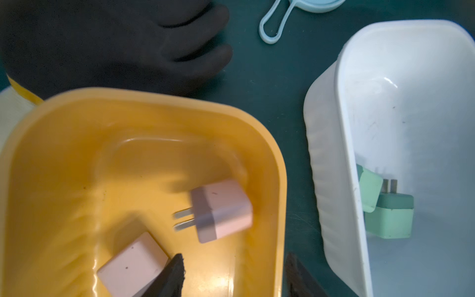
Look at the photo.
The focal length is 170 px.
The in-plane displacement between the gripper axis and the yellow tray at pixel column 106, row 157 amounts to 11.3 cm to the left and 2.3 cm up.
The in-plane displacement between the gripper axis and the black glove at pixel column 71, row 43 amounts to 11.9 cm to the left and 10.4 cm up.
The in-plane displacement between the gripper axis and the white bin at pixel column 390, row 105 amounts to 19.2 cm to the right and 5.0 cm up.
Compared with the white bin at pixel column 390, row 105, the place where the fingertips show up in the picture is lower.
